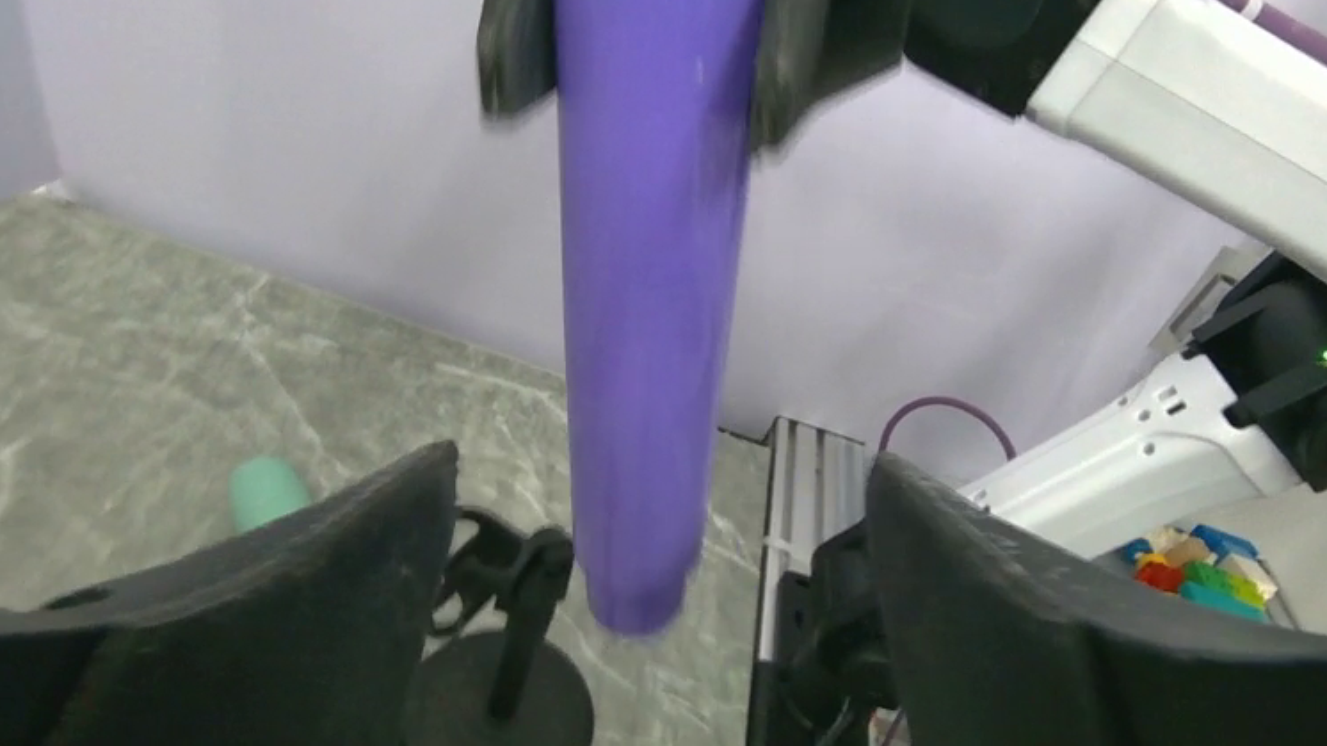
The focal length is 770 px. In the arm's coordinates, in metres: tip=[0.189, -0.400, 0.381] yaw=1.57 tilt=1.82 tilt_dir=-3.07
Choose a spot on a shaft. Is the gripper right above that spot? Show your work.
Shaft: pixel (643, 349)
Spot straight below the gripper: (660, 463)
Gap right in the picture ≈ -0.010 m
Gap up in the picture ≈ 0.002 m
Picture right, in the arm's axes = (cos(yaw), sin(yaw)) = (cos(1.57), sin(1.57)) = (0.001, 1.000)
Picture up, in the arm's axes = (-sin(yaw), cos(yaw)) = (-1.000, 0.001)
Move = gap right · picture right + gap up · picture up = -0.010 · (0.001, 1.000) + 0.002 · (-1.000, 0.001) = (-0.002, -0.010) m
Goal = tip + move = (0.189, -0.400) + (-0.002, -0.010) = (0.187, -0.410) m
Length of the move = √((-0.002)² + (-0.010)²) = 0.010 m
Lined up (within 0.02 m)? 0.010 < 0.02, so yes
